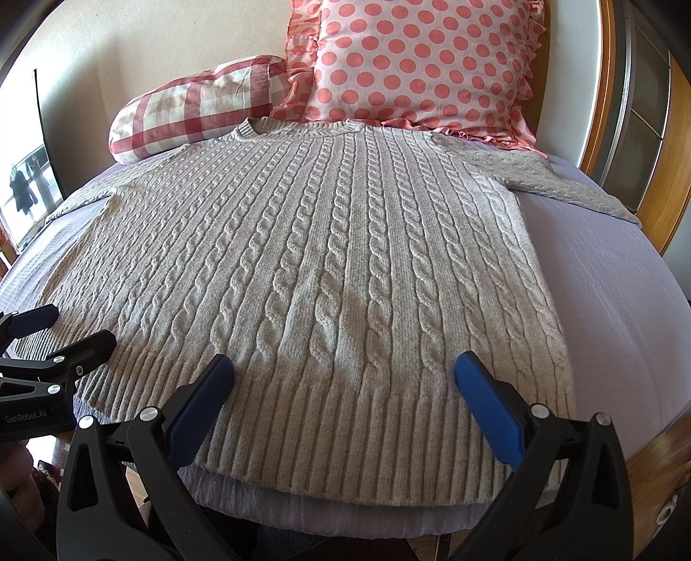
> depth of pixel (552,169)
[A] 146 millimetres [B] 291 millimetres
[B]
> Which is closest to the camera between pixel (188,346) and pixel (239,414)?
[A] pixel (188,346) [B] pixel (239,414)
[B]
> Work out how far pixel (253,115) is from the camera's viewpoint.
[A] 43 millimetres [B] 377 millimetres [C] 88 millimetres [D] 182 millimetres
[B]
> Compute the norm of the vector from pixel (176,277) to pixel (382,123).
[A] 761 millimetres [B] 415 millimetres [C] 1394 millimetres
[B]
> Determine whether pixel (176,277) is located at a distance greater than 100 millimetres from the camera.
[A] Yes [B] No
[A]
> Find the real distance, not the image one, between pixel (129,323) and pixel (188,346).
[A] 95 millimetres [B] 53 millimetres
[B]
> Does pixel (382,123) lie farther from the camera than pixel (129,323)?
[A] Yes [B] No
[A]
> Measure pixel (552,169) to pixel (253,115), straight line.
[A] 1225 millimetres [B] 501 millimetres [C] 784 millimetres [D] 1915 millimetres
[B]
